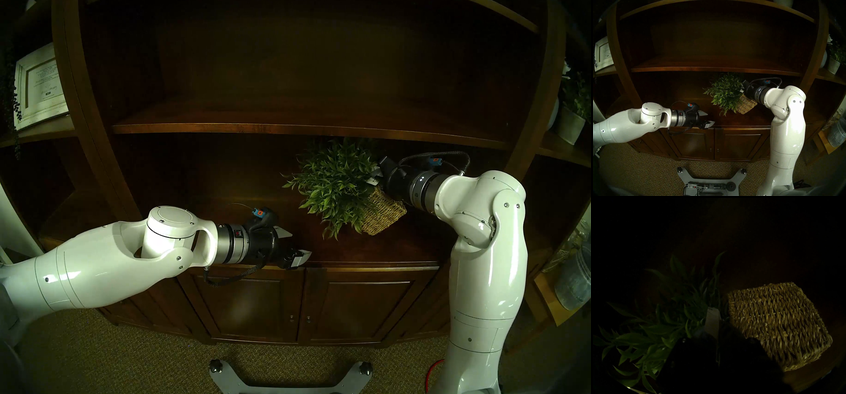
Of the point at column 671, row 365 and the point at column 796, row 375, the lower depth value goes to the point at column 671, row 365.
Taking depth into account, the point at column 796, row 375 and the point at column 671, row 365 are 291 mm apart.
